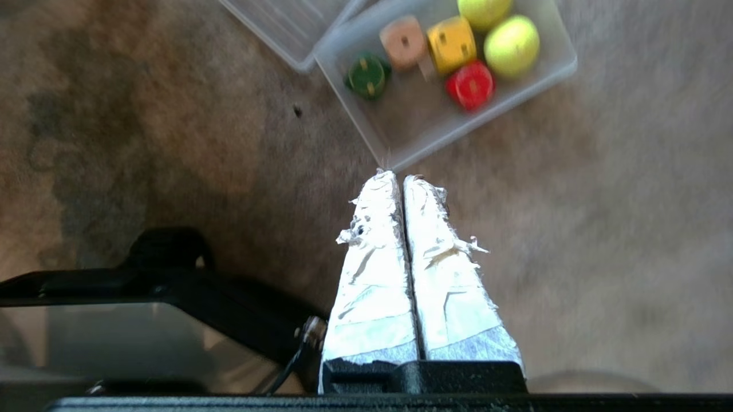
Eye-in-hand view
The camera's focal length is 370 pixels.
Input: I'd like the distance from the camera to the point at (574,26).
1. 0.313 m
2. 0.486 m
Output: 2. 0.486 m
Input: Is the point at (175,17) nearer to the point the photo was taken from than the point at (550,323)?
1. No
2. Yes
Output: 2. Yes
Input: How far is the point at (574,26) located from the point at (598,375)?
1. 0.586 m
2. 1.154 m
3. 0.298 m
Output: 1. 0.586 m
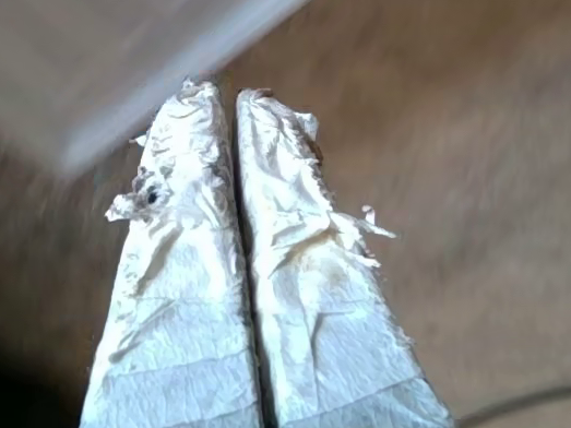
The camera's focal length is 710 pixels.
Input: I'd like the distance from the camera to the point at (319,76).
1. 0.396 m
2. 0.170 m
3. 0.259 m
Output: 1. 0.396 m
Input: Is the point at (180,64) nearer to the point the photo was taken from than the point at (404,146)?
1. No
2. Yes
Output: 2. Yes
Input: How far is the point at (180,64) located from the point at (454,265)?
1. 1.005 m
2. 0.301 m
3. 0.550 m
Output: 2. 0.301 m
